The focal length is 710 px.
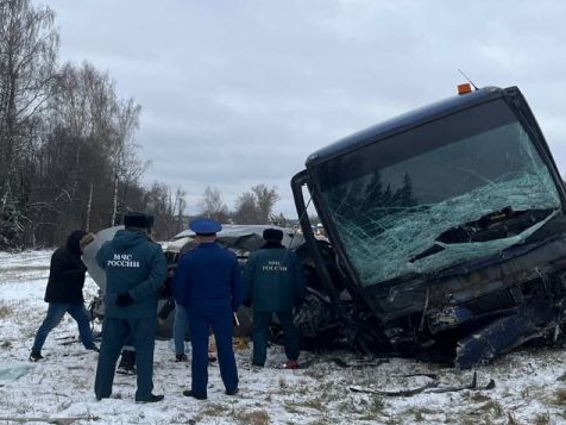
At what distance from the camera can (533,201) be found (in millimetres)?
7184

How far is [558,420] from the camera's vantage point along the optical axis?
18.5 feet

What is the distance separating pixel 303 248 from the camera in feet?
28.6

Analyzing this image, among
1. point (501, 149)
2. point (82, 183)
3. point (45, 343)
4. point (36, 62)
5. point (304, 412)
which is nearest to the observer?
point (304, 412)

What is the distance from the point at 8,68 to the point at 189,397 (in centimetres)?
3345

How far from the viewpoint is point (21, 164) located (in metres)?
49.2

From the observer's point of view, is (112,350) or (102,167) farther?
(102,167)

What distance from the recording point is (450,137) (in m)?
7.25

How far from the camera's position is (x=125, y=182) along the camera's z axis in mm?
54549

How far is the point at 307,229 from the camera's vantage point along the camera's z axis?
7.53 meters

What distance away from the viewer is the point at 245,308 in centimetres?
904

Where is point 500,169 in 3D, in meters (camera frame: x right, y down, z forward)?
(2.19, -0.43, 7.21)

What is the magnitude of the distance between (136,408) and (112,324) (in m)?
0.82

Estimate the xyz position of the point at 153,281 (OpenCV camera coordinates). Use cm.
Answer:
(-114, 61, 622)

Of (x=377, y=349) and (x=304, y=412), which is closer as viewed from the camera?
(x=304, y=412)

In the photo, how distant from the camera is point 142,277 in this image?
6288mm

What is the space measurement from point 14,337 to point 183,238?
3102mm

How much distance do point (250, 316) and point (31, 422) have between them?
4087 mm

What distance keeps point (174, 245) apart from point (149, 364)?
5146 mm

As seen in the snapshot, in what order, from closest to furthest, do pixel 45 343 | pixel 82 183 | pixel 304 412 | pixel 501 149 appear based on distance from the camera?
pixel 304 412, pixel 501 149, pixel 45 343, pixel 82 183

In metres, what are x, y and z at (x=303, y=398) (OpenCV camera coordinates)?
(0.19, 1.74, 6.64)

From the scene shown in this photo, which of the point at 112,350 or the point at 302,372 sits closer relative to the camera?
the point at 112,350

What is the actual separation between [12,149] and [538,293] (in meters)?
37.4
